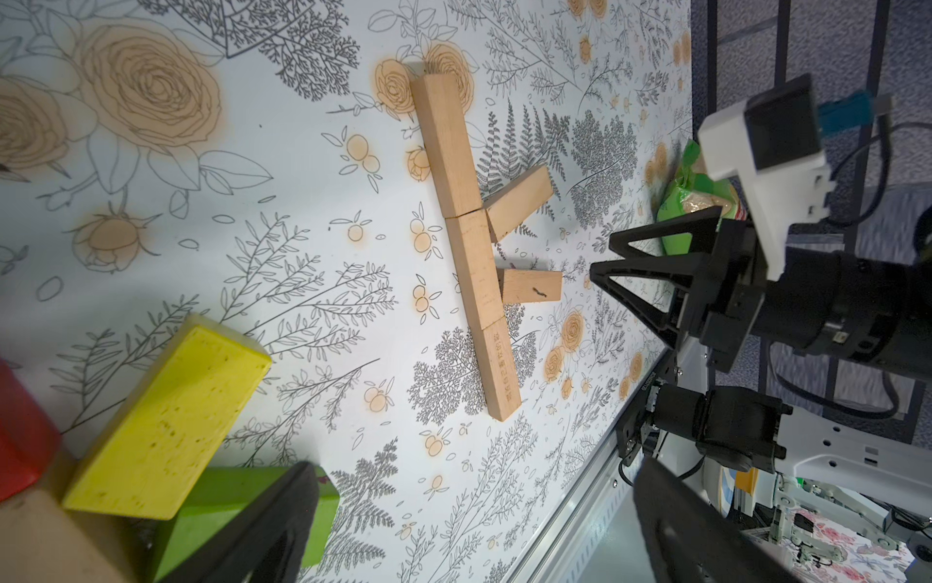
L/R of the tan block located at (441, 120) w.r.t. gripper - left
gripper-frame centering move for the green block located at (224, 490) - left by 10.0 centimetres; down by 4.0 centimetres
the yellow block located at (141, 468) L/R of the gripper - left
